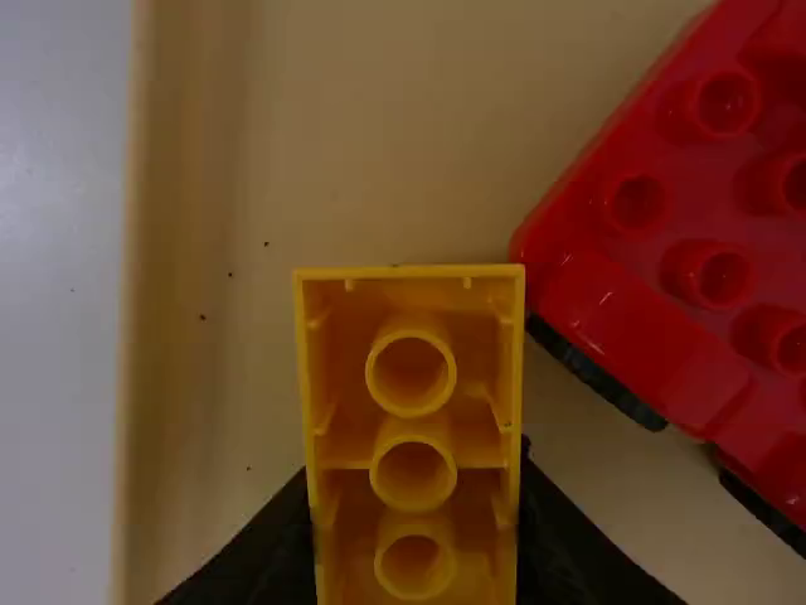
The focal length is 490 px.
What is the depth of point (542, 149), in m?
0.087
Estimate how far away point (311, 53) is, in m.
0.084
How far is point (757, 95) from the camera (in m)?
0.063
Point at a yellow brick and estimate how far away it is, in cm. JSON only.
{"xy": [413, 304], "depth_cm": 7.9}
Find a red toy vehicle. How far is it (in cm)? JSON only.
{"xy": [669, 252], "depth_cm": 6.9}
